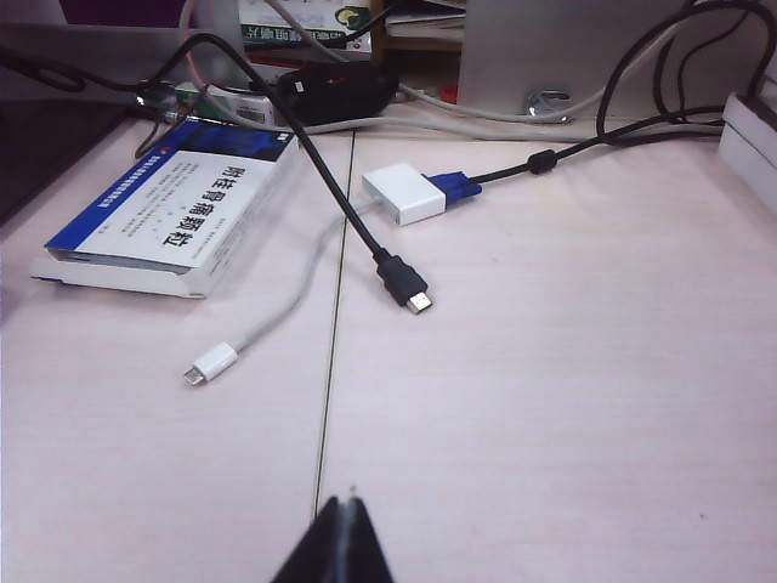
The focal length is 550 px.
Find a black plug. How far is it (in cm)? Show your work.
Location: (407, 286)
Opposite edges: (379, 253), (424, 308)
Apparent size = sqrt((424 - 379)^2 + (308 - 253)^2) = 71 px
Real size: about 4.5 cm
Distance = focal length * real size / apparent size = 550 * 4.5 / 71 = 34.9 cm
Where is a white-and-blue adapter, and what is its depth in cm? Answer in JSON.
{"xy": [413, 191], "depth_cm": 40.0}
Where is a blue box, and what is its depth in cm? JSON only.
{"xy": [171, 207], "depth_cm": 36.1}
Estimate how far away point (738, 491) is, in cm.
24.0
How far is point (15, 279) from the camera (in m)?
0.334
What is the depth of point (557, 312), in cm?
32.7
